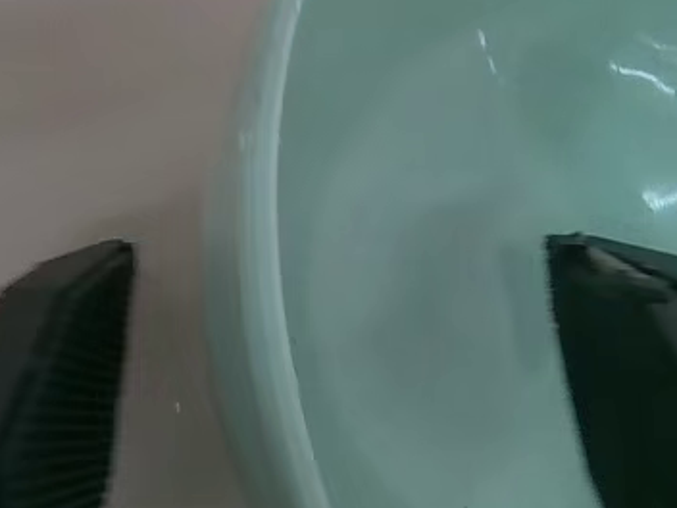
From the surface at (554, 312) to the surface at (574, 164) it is 5 cm.
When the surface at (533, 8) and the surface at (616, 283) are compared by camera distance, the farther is the surface at (533, 8).
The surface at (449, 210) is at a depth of 13 cm.
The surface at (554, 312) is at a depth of 10 cm.
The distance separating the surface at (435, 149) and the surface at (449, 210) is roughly 1 cm.
